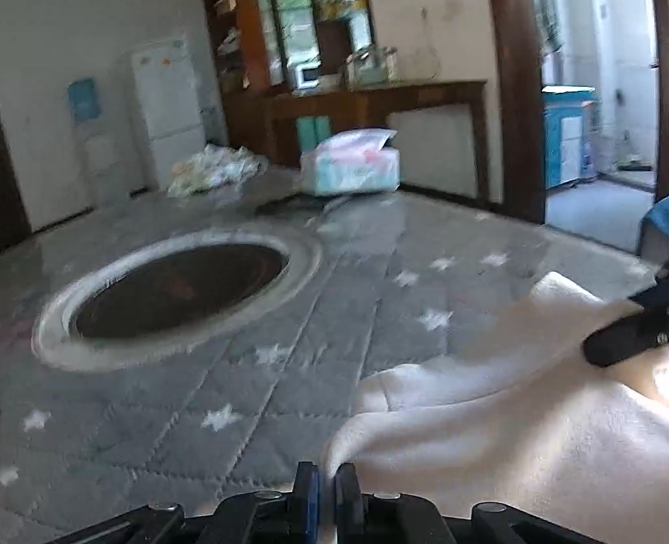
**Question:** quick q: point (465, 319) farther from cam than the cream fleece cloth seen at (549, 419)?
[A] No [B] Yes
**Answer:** [B] Yes

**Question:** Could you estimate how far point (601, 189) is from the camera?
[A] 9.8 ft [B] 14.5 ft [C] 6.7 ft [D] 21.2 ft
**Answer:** [A] 9.8 ft

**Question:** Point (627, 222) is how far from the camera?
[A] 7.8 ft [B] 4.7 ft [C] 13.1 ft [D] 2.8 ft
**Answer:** [A] 7.8 ft

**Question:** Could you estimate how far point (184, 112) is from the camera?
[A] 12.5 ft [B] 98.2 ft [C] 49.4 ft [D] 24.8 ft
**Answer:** [A] 12.5 ft

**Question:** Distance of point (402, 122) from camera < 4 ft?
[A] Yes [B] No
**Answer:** [B] No

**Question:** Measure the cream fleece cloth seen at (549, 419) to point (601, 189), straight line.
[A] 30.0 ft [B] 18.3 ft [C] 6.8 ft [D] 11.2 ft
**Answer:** [D] 11.2 ft

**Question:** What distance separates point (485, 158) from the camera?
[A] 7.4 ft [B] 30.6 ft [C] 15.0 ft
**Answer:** [A] 7.4 ft

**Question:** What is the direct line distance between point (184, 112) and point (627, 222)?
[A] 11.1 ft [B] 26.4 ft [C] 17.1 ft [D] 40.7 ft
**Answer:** [A] 11.1 ft

